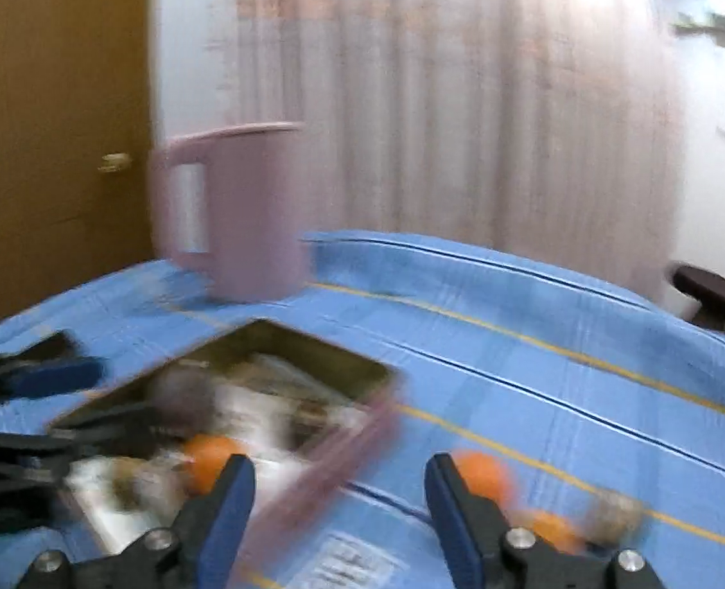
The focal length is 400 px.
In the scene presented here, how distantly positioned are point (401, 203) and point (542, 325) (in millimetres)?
938

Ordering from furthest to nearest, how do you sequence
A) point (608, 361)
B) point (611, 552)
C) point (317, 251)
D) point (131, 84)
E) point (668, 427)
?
point (131, 84), point (317, 251), point (608, 361), point (668, 427), point (611, 552)

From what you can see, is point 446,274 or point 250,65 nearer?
point 446,274

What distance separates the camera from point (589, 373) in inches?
12.51

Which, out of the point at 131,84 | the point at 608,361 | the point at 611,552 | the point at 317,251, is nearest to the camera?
the point at 611,552

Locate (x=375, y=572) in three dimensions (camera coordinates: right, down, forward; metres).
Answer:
(0.009, 0.131, 0.154)

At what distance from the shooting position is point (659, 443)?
229 millimetres

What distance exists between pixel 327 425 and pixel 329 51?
1.049 m

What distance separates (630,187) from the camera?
166.0 cm

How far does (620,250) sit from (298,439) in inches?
83.88

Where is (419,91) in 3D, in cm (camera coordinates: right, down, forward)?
(18.7, -65.6, 113.3)

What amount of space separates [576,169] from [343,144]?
102.7 centimetres

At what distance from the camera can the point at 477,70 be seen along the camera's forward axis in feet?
3.800

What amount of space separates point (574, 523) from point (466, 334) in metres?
0.226

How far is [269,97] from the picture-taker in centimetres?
93.0

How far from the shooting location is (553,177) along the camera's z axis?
1387mm

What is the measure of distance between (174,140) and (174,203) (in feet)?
0.241

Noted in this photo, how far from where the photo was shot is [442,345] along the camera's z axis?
0.367 meters

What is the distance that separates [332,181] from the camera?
1.094 meters

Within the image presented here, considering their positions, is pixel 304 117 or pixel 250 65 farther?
pixel 304 117

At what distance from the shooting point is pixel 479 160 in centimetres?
128.6

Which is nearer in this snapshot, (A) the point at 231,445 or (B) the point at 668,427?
(A) the point at 231,445

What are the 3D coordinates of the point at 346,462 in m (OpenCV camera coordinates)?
(-0.008, 0.090, 0.199)
